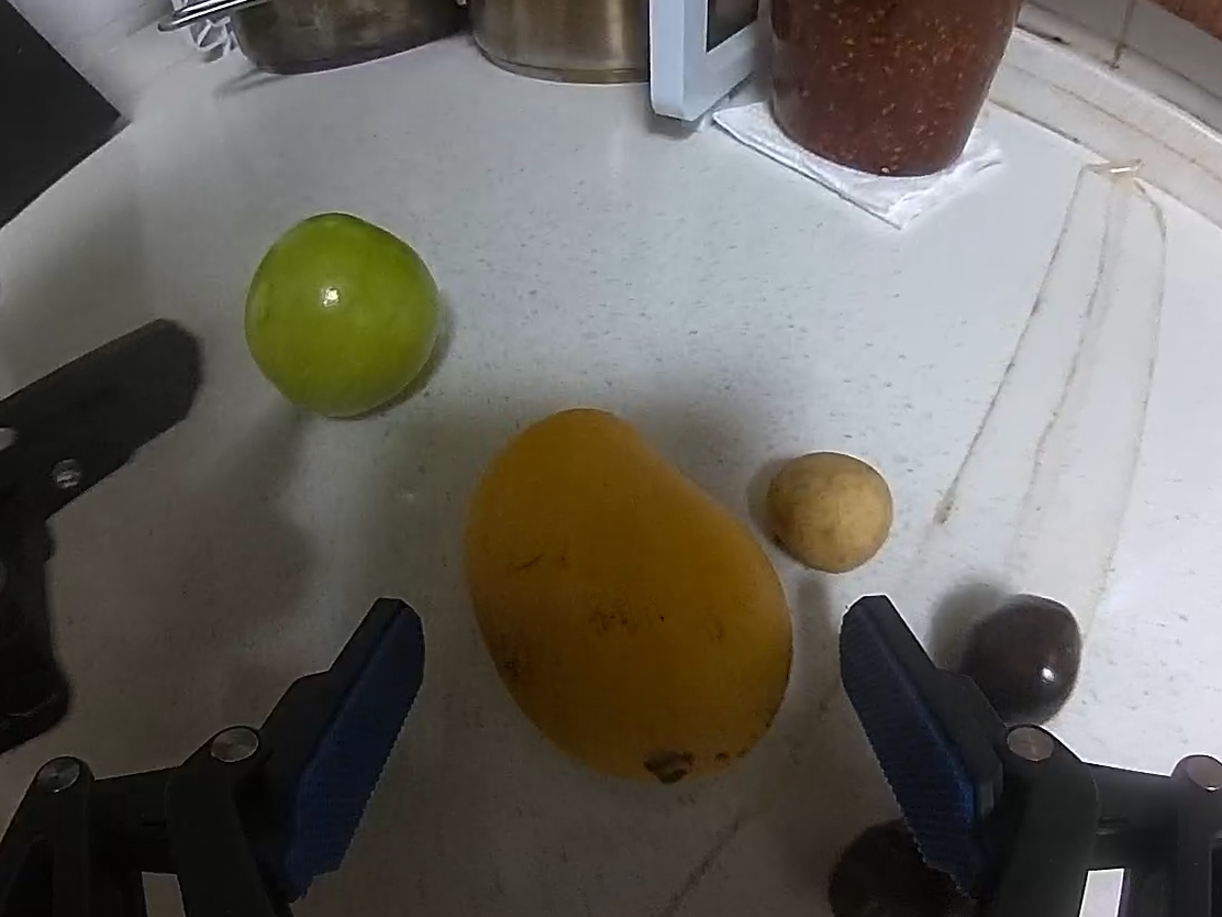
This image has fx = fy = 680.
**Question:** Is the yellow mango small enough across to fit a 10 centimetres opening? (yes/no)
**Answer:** Yes

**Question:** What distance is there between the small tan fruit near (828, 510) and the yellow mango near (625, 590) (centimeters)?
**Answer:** 5.2

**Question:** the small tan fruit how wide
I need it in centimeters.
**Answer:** 2.8

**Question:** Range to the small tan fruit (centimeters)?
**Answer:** 13.1

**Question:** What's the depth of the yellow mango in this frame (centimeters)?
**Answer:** 10.0

